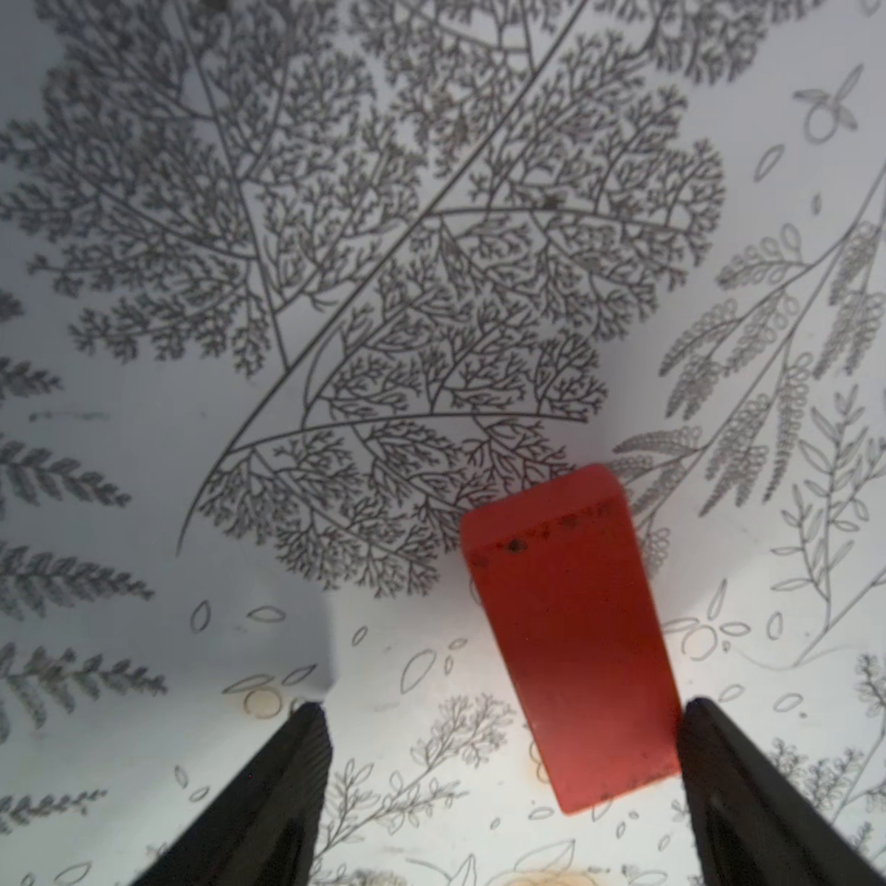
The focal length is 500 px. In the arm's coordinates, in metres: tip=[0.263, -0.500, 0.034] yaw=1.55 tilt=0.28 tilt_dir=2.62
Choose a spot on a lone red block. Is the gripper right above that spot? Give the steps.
Lone red block: pixel (574, 636)
Going straight down, the gripper lands at: (491, 676)
Gap right in the picture ~ 0.013 m
Gap up in the picture ~ 0.018 m
Picture right, in the arm's axes = (cos(yaw), sin(yaw)) = (cos(1.55), sin(1.55)) = (0.021, 1.000)
Picture up, in the arm's axes = (-sin(yaw), cos(yaw)) = (-1.000, 0.021)
Move = gap right * picture right + gap up * picture up = 0.013 * (0.021, 1.000) + 0.018 * (-1.000, 0.021) = (-0.018, 0.013) m
New position = tip + move = (0.263, -0.500) + (-0.018, 0.013) = (0.245, -0.487) m
Distance to move = sqrt((-0.018)**2 + 0.013**2) = 0.022 m
Lined up (within 0.02 m)? 0.022 >= 0.02, so no
